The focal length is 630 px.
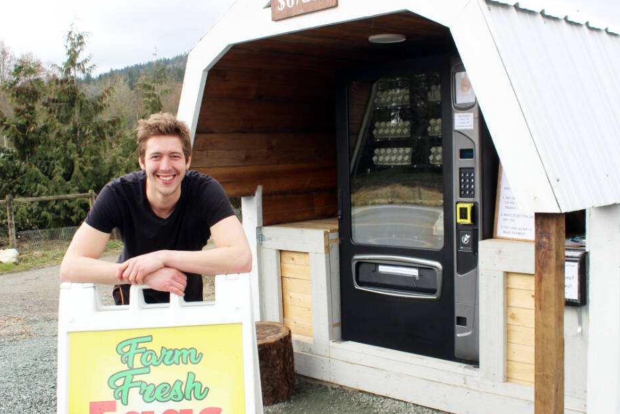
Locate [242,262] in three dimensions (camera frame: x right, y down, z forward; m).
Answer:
(-0.25, 0.21, 2.37)

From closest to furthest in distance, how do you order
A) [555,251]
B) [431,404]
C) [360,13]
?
[555,251] → [360,13] → [431,404]

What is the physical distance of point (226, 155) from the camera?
451 centimetres

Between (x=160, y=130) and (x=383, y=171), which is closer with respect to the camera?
(x=160, y=130)

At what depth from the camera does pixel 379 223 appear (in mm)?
4089

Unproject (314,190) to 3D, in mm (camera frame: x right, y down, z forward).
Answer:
(34, -137, 5131)

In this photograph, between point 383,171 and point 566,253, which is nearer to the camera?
point 566,253

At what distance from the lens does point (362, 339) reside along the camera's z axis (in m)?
4.25

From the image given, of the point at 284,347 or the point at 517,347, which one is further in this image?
the point at 284,347

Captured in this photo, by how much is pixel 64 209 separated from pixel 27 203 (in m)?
0.75

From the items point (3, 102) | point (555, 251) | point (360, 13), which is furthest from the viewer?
point (3, 102)

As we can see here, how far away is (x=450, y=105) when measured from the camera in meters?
3.53

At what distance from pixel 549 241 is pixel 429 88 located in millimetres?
1606

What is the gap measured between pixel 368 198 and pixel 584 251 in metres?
1.48

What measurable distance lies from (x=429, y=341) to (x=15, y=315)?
5.34 m

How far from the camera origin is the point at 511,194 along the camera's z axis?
342 cm

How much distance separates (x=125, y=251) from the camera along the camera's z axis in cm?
266

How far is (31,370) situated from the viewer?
5105 millimetres

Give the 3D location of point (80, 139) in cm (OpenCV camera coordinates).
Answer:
(-527, -156, 1464)

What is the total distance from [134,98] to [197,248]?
797 inches

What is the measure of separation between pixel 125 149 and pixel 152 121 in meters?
13.5

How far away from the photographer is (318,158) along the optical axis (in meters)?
5.20

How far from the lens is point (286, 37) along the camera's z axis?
12.8 ft
